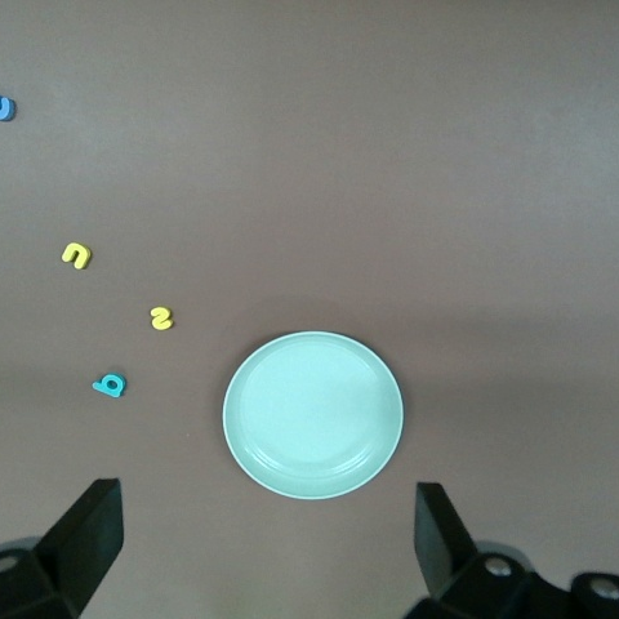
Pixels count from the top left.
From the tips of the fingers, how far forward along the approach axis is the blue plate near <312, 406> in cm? roughly 39.8 cm
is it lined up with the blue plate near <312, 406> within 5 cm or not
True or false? false
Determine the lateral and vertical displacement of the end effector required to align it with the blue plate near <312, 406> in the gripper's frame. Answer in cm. 2.2 cm right; 9.6 cm down
